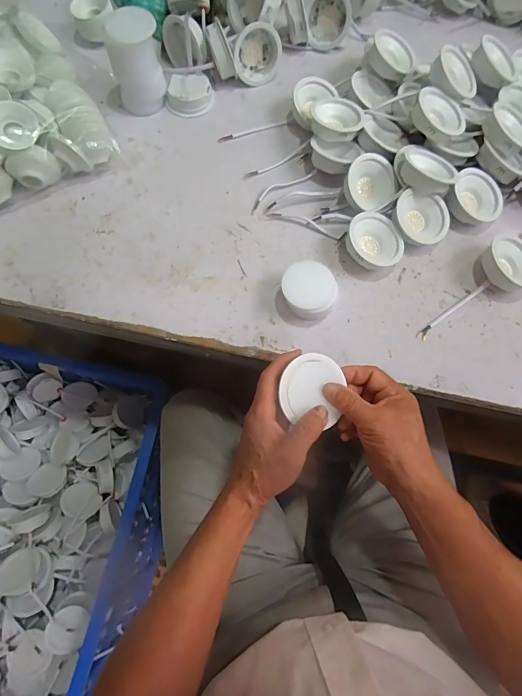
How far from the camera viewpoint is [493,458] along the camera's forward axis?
108.3 centimetres

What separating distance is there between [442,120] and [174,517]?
0.625 meters

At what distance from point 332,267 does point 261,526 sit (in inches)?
13.47

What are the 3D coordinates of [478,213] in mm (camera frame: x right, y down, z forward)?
(274, -169, 489)

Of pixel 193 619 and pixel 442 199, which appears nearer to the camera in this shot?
pixel 193 619

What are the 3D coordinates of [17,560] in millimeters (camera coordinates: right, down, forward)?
(-412, 360, 657)

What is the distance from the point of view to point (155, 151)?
538mm

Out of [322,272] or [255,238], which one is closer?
[322,272]

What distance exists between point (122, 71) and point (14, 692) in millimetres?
984

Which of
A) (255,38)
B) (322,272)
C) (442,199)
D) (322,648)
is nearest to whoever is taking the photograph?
(322,648)

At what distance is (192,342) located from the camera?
450 millimetres

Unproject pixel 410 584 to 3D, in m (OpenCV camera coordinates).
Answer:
(0.172, 0.272, 0.447)

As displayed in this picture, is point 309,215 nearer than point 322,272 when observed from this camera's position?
No

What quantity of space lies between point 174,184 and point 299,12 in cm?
30.7

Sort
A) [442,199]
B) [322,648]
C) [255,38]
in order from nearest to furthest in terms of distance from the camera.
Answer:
[322,648] < [442,199] < [255,38]

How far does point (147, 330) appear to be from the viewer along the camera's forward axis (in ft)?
1.485

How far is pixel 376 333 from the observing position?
454 mm

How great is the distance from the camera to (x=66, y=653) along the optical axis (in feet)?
2.163

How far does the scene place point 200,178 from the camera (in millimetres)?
521

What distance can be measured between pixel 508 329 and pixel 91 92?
64.9cm

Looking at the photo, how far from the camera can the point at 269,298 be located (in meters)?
0.464

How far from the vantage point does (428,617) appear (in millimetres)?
425

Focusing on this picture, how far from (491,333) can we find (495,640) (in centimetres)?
29.8
